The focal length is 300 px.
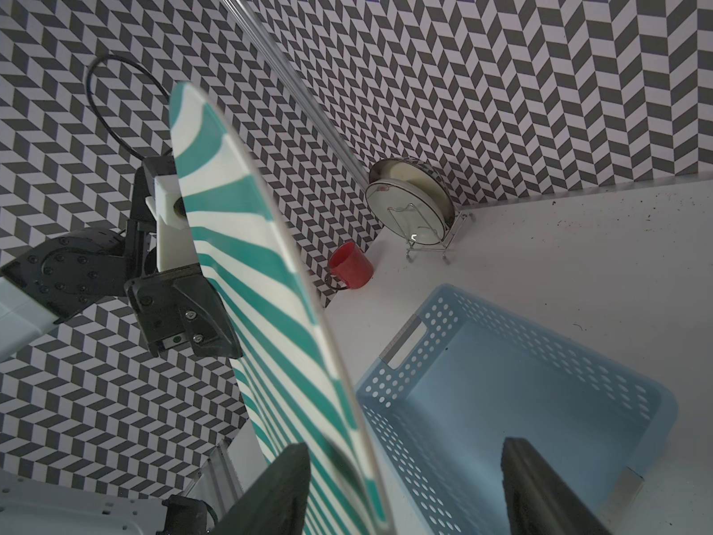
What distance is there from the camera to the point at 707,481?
212 millimetres

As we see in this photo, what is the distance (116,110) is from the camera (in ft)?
1.926

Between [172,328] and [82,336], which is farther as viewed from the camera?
[82,336]

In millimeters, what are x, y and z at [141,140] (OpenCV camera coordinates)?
(-409, -226, 612)

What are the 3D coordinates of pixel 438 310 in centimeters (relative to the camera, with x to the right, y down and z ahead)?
(12.5, 6.0, 44.0)

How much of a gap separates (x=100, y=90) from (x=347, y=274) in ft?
1.787

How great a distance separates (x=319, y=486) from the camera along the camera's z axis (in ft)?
0.366

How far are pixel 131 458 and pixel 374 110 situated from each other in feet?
2.777

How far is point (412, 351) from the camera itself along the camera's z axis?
44.8cm

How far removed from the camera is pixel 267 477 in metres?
0.076

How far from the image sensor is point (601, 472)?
25.4 centimetres

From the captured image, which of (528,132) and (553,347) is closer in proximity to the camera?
(553,347)

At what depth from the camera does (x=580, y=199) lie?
1.533 ft

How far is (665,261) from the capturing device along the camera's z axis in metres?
0.333

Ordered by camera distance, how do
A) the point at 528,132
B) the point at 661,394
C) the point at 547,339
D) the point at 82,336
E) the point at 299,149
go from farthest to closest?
the point at 299,149, the point at 82,336, the point at 528,132, the point at 547,339, the point at 661,394

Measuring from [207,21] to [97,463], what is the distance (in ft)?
2.777

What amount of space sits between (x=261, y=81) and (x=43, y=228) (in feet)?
1.606

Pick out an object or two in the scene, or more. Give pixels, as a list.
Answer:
- wire rack (419, 247)
